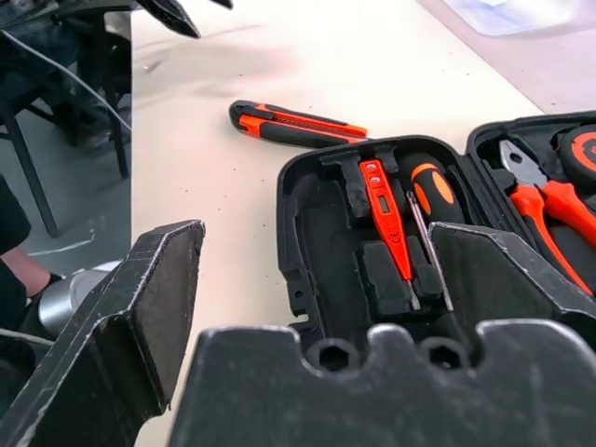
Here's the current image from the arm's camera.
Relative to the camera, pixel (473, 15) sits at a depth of 461 millimetres.
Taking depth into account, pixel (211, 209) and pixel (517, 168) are 235 millimetres apart.
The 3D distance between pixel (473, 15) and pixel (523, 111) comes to 188 millimetres.
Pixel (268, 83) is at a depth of 410 millimetres.
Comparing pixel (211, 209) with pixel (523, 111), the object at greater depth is pixel (523, 111).
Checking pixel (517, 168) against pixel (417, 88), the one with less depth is pixel (517, 168).
